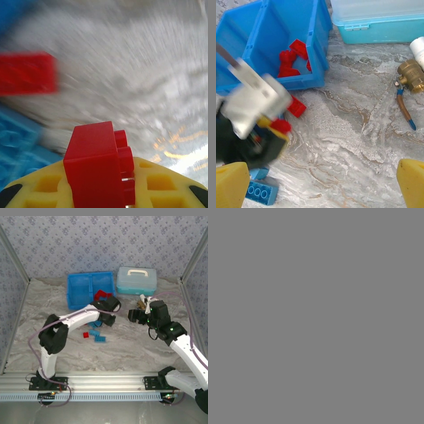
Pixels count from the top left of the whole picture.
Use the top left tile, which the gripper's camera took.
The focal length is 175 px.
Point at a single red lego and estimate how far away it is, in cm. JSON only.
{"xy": [94, 169], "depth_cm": 5.5}
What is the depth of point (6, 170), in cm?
14.3
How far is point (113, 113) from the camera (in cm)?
15.6
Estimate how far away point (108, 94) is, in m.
0.155
